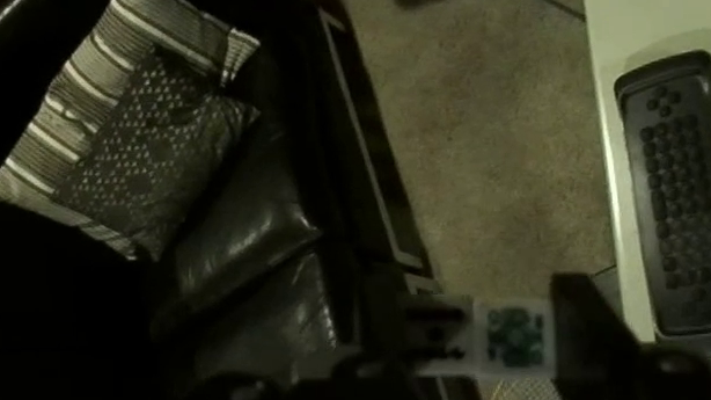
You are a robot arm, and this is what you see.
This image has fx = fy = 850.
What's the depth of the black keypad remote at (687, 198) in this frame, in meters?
0.421 meters.
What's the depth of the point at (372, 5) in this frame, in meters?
1.946 meters.
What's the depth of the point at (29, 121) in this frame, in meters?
1.864 meters.
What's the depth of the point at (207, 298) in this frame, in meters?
1.750 meters.
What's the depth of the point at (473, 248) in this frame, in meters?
1.667 meters.
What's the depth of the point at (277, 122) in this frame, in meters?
1.738 meters.
